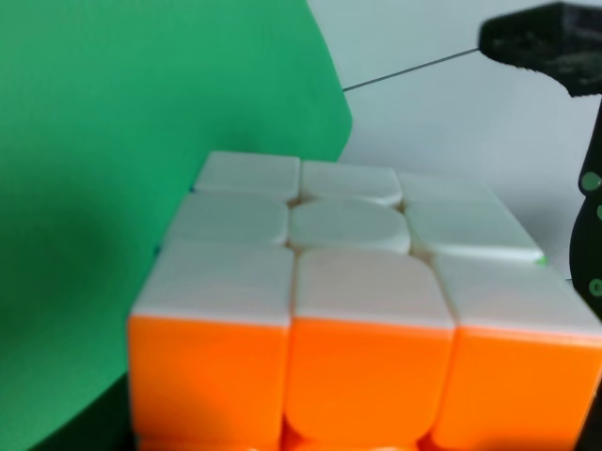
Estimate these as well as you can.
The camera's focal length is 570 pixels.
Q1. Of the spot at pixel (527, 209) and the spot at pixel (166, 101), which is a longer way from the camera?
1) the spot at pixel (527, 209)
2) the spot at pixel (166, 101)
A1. 1)

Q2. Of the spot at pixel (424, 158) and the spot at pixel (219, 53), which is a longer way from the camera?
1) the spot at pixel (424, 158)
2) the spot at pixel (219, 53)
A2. 1)

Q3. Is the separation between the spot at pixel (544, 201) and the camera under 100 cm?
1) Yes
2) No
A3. 1)

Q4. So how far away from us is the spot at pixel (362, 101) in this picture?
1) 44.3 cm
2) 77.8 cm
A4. 2)

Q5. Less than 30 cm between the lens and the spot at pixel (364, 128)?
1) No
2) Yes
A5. 1)

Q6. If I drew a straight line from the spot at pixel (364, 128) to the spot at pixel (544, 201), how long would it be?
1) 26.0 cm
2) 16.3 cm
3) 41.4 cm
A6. 1)

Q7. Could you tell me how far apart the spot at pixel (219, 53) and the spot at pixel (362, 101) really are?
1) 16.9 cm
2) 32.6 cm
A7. 2)

